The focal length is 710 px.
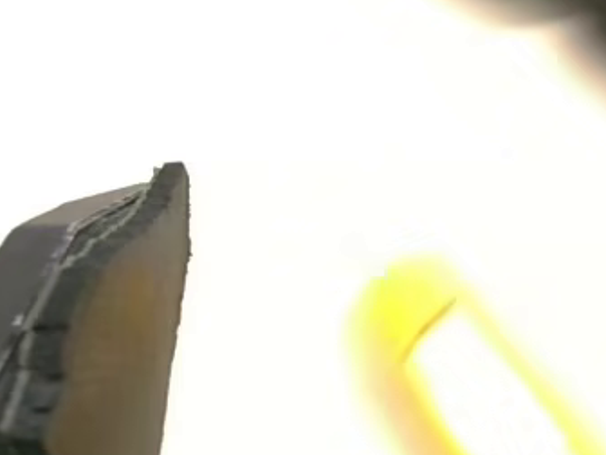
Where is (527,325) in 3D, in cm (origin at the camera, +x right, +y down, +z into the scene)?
(5.5, 2.4, 17.1)

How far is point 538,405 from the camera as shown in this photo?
151 mm

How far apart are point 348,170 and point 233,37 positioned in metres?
0.082

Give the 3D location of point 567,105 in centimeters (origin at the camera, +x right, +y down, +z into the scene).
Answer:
(8.1, -3.8, 21.1)

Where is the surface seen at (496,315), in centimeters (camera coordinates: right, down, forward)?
(4.9, 2.2, 17.5)

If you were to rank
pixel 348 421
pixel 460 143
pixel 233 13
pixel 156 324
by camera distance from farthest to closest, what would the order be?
pixel 233 13
pixel 460 143
pixel 348 421
pixel 156 324

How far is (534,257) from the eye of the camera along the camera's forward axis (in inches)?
7.21

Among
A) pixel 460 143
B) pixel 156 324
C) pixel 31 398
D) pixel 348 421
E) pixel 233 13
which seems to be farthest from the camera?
pixel 233 13

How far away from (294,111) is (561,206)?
3.62 inches

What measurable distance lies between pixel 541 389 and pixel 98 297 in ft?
0.379

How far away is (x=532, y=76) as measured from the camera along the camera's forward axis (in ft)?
0.727

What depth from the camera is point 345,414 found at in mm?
166

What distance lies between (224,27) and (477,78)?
98mm

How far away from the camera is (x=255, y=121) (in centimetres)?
23.6

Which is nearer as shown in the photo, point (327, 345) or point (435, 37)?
point (327, 345)

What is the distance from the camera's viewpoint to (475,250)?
188mm

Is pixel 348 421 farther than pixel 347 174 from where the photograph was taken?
No

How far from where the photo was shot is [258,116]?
23.7 cm

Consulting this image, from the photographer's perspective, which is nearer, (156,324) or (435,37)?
(156,324)

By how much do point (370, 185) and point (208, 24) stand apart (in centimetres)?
10.4

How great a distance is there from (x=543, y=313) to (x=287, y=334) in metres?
0.065

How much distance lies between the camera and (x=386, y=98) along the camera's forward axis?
229 mm

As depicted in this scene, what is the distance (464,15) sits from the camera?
0.808 feet
